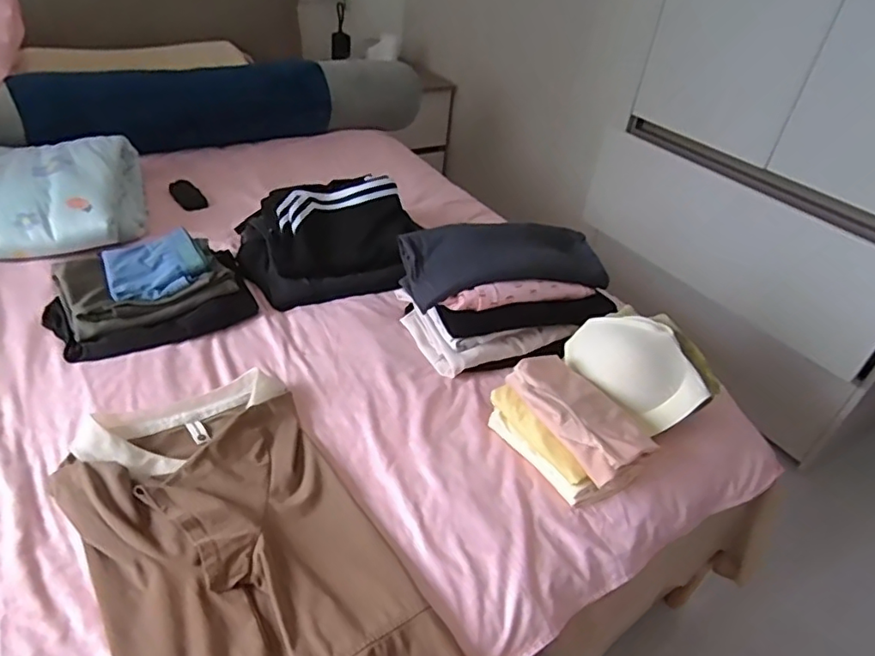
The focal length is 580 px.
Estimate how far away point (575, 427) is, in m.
0.741
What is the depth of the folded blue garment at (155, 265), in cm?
91.8
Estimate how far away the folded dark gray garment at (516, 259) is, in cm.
91.3
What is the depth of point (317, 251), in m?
0.985
